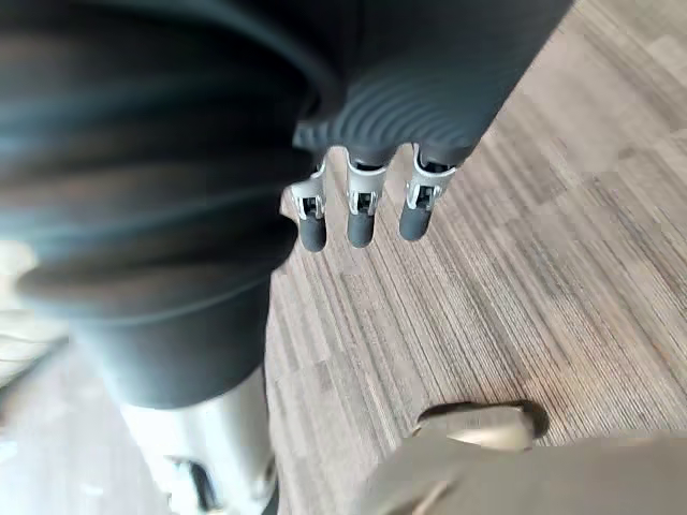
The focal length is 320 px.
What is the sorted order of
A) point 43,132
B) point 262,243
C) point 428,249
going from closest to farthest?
point 43,132 < point 262,243 < point 428,249

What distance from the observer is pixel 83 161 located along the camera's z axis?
4.2 centimetres

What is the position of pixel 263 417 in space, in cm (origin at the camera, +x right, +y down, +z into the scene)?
(-1.8, 3.7, 8.1)

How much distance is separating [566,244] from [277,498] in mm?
521

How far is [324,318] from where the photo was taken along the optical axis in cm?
63.4

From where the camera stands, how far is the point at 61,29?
0.118ft

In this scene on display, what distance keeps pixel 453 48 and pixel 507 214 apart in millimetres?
515

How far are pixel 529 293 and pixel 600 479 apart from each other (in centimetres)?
36.0

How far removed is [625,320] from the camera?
424mm

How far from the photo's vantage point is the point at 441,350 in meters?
0.521

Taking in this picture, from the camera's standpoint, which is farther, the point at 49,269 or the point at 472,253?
the point at 472,253

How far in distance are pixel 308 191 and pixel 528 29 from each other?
9.5cm

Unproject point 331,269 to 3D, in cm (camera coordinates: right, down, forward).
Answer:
(-1.1, -0.2, 64.6)

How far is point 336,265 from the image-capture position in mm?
641

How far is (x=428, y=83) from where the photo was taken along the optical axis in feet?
0.232

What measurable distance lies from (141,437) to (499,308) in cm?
51.7

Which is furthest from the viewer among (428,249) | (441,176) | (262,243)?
(428,249)

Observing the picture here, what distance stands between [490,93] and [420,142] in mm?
21

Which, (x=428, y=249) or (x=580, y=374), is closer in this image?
(x=580, y=374)

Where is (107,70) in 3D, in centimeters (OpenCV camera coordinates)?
(-2.8, -2.4, 3.8)

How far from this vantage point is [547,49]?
0.531 metres

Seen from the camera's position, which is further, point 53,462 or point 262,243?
point 53,462

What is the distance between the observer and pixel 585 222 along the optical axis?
464 millimetres
